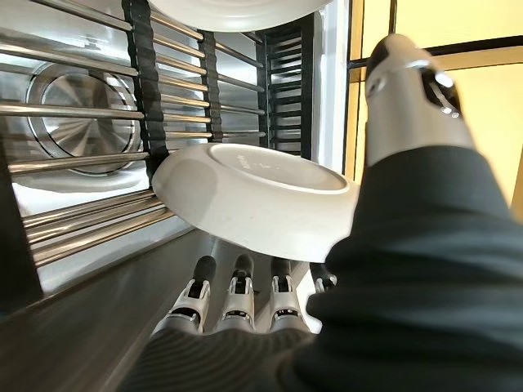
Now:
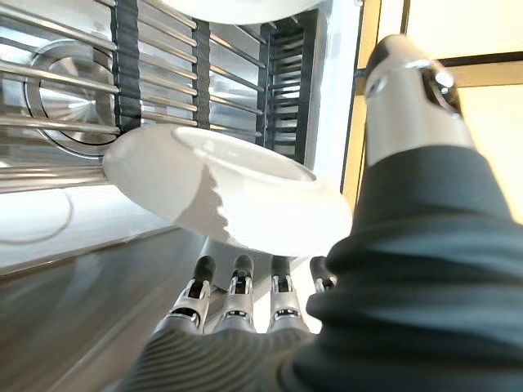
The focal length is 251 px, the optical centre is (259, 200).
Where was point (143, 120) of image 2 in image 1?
[167, 141]
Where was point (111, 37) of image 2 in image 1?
[130, 62]
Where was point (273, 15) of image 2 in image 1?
[277, 22]
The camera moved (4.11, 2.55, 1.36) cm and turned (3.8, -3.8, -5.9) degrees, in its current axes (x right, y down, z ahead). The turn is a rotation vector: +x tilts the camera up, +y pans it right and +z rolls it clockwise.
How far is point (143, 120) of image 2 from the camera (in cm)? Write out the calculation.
Match in image 1: (167, 141)
Lens distortion: small
Corrected for the turn = (167, 141) rotated by (-3.8, 3.8, 5.9) degrees = (192, 151)
Parallax in x = 192 - 143 = 49 px
Pixels from centre = 192 - 259 = -67 px
Depth = (focal length × move right - pixels from centre × move ahead) / parallax = (251 × 4.11 - (-67) × 1.36) / 49 = (1031.61 - (-91.12)) / 49 = 1122.73 / 49 = 22.9 cm
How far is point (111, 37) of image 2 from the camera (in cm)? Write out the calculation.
Match in image 1: (130, 62)
Lens distortion: small
Corrected for the turn = (130, 62) rotated by (-3.8, 3.8, 5.9) degrees = (167, 76)
Parallax in x = 167 - 111 = 56 px
Pixels from centre = 167 - 259 = -92 px
Depth = (focal length × move right - pixels from centre × move ahead) / parallax = (251 × 4.11 - (-92) × 1.36) / 56 = (1031.61 - (-125.12)) / 56 = 1156.73 / 56 = 20.7 cm
